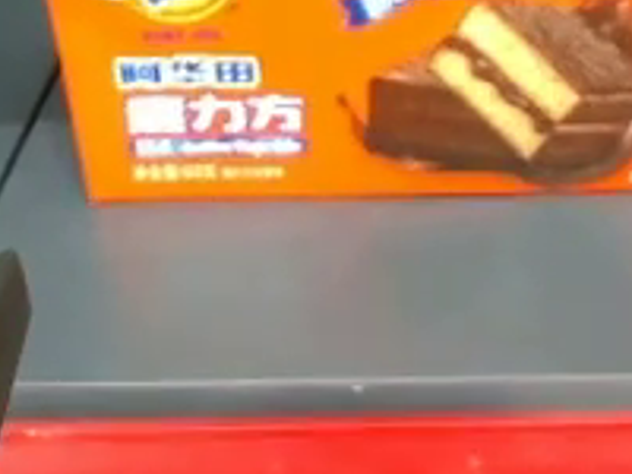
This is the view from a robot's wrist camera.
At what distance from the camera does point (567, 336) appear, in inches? 9.7 inches
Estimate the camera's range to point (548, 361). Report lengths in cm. 23.9 centimeters
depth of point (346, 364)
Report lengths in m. 0.241 meters
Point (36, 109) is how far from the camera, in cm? 35.7 centimeters
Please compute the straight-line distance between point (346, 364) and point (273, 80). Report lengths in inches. 3.4 inches
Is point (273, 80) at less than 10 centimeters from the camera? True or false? False
